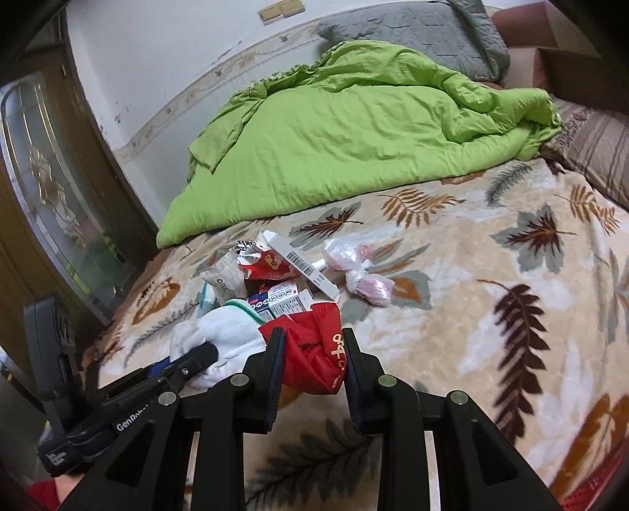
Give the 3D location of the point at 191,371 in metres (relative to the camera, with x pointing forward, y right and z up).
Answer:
(0.149, -0.086, -0.073)

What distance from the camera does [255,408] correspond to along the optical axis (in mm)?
69

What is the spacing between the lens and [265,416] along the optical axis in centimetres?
6.7

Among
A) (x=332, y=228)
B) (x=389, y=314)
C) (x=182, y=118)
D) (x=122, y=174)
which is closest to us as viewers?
(x=389, y=314)

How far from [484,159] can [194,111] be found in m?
1.08

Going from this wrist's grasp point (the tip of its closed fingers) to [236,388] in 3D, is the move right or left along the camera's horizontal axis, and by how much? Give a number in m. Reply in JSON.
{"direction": "left", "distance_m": 0.027}

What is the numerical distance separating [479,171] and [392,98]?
11.80 inches

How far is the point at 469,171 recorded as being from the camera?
40.4cm

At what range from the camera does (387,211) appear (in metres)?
0.41

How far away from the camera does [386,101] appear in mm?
500

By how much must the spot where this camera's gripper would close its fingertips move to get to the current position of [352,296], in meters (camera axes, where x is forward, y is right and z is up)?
(0.161, 0.049, 0.006)

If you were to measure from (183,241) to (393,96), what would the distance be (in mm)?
768

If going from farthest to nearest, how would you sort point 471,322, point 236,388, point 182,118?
point 182,118, point 471,322, point 236,388

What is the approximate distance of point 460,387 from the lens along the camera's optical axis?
0.487 feet

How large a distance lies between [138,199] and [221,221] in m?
0.79

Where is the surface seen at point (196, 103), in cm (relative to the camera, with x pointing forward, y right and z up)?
(77.1, -49.3, 72.6)

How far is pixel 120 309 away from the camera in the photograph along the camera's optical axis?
22.10 inches

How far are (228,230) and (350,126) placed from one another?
413 mm

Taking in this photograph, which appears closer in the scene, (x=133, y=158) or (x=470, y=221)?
(x=470, y=221)

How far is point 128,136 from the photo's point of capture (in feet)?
2.79

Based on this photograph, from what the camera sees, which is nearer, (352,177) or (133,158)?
(352,177)

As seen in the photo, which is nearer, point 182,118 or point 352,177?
point 352,177

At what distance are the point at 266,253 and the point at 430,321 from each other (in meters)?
0.21

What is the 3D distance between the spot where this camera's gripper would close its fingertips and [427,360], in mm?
122

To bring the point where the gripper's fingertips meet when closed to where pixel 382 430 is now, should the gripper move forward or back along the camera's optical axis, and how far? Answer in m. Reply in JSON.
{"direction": "back", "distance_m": 0.064}

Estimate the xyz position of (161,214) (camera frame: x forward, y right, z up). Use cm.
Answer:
(112.5, -82.3, 31.1)

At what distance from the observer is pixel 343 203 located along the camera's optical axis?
1.665ft
